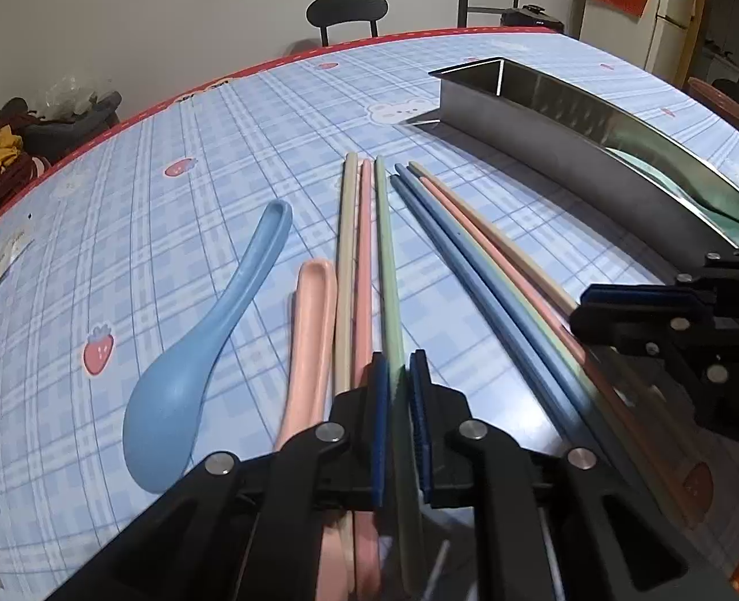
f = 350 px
**How far off is pixel 642,253 from whoever took this picture?**
Close to 16 centimeters.

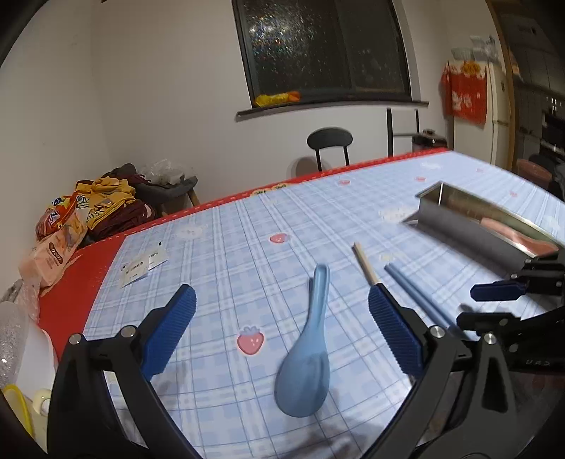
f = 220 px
**How far off is pixel 103,282 from whoever took this picture?**
Close to 27 centimeters.

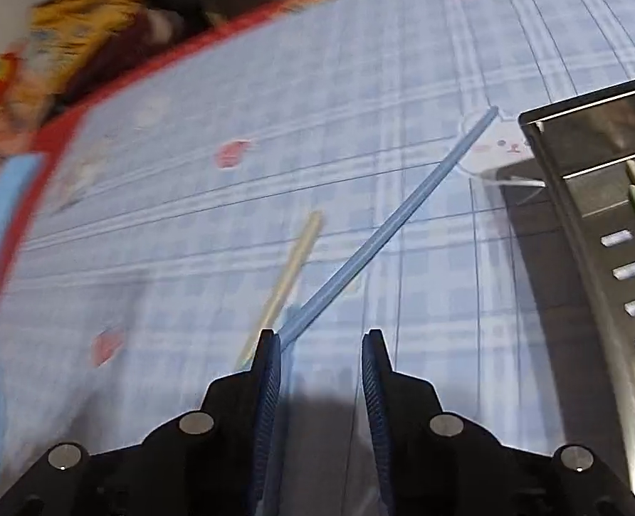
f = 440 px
**How far off is pixel 462,187 from whoever took this picture?**
Close to 20 centimeters.

